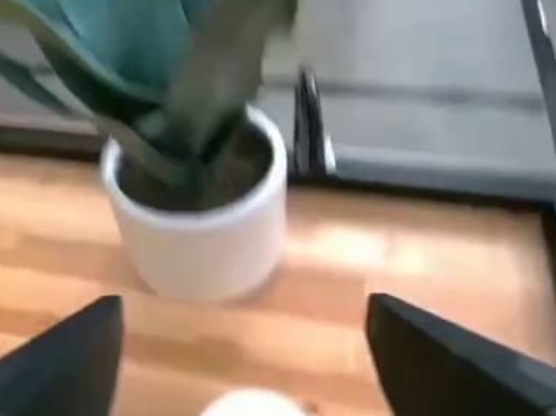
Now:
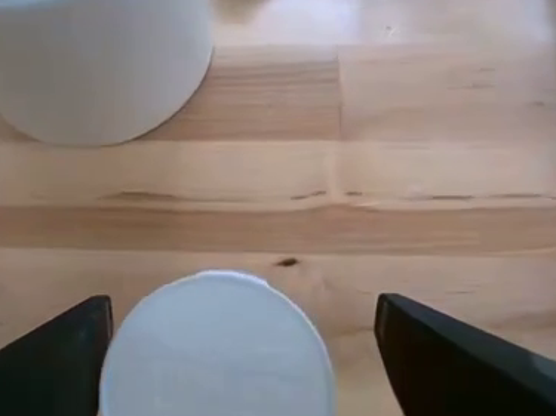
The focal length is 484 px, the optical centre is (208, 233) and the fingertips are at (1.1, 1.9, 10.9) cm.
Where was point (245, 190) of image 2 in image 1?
[289, 351]
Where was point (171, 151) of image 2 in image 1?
[243, 315]
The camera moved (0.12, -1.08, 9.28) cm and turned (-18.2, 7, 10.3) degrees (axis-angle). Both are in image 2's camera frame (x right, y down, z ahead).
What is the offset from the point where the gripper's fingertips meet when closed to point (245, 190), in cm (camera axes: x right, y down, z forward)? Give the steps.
In image 1: (289, 351)
Lens distortion: small, but the shift is too small to rely on once the turn is undone
Depth by eye ~ 17.6 cm
Right of the camera = (x - centre x) * depth / focal length = (245 - 208) * 17.6 / 484 = 1.3 cm
Down from the camera = (y - centre y) * depth / focal length = (190 - 233) * 17.6 / 484 = -1.6 cm
From the fingertips = (right, down, depth) - fingertips = (1.3, -1.6, 17.6) - (1.1, 1.9, 10.9) = (0.2, -3.5, 6.7) cm
Between the fingers? no
